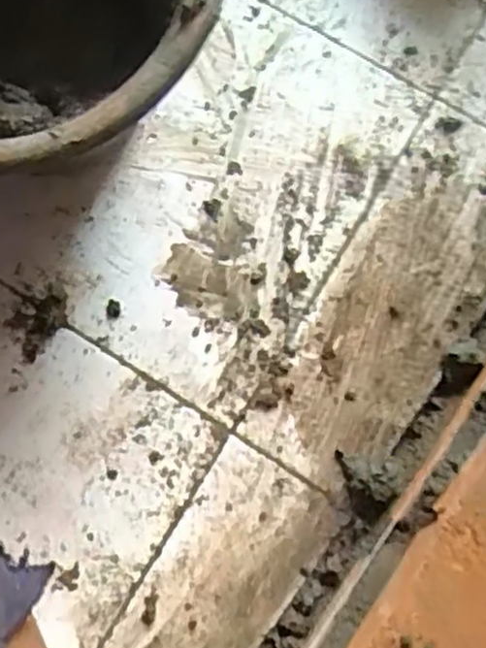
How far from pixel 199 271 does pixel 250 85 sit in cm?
15.5

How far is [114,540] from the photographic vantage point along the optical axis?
51.2 cm

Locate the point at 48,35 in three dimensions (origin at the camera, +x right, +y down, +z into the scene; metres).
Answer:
(-0.145, -0.215, 0.542)

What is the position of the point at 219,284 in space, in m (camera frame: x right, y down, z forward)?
(-0.017, -0.029, 0.551)

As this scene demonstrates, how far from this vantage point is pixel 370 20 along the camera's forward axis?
0.60 meters

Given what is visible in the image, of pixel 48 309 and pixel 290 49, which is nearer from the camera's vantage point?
pixel 48 309

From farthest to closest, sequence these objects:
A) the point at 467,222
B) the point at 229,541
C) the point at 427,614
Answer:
the point at 467,222 → the point at 229,541 → the point at 427,614

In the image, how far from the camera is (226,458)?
52.9 centimetres

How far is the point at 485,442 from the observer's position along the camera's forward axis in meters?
0.42

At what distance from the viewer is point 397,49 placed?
599 mm

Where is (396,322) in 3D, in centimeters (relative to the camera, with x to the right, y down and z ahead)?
(10.9, -0.2, 55.6)

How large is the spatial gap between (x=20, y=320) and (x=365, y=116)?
11.90 inches

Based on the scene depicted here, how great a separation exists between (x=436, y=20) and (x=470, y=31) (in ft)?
0.10

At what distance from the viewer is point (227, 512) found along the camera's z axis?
52.3 cm

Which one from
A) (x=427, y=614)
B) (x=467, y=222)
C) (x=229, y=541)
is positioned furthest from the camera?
(x=467, y=222)

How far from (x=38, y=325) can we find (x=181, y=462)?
139 millimetres

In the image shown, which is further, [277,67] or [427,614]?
[277,67]

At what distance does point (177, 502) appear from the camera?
0.52 m

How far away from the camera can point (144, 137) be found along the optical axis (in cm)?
56.8

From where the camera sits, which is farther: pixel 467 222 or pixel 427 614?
pixel 467 222

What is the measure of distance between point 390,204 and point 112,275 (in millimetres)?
213

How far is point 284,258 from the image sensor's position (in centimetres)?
55.9

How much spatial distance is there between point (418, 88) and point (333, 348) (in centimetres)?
22.1
